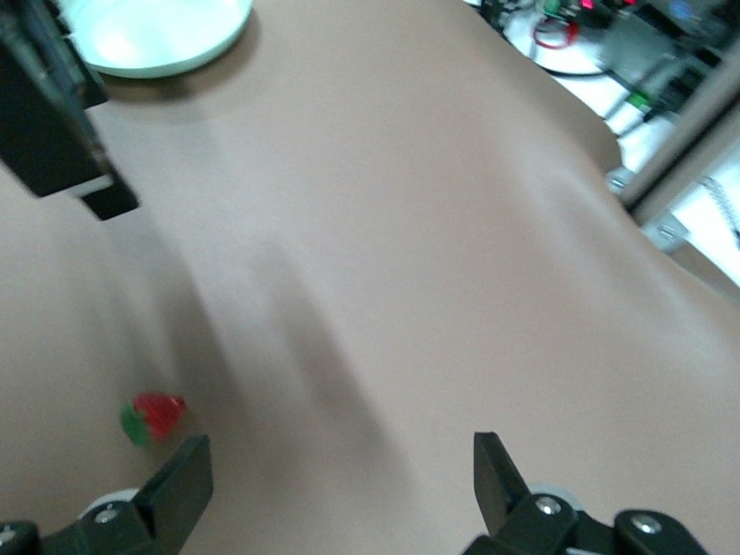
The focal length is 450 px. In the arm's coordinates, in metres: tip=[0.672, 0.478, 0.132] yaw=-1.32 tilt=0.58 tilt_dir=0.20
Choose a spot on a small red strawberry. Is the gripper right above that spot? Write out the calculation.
Small red strawberry: at (150, 416)
Where the gripper would land: (348, 468)
Gap right in the image ≈ -0.126 m
Gap up in the image ≈ 0.031 m
Image right, in the arm's axes = (cos(yaw), sin(yaw)) = (cos(-1.32), sin(-1.32)) = (0.248, -0.969)
Image up, in the arm's axes = (-sin(yaw), cos(yaw)) = (0.969, 0.248)
Move = gap right × image right + gap up × image up = -0.126 × (0.248, -0.969) + 0.031 × (0.969, 0.248) = (-0.001, 0.130) m
Target = tip + move = (0.672, 0.478) + (-0.001, 0.130) = (0.671, 0.608) m
Length of the move = √((-0.001)² + 0.130²) = 0.130 m
Lined up (within 0.02 m)? 0.130 ≥ 0.02, so no
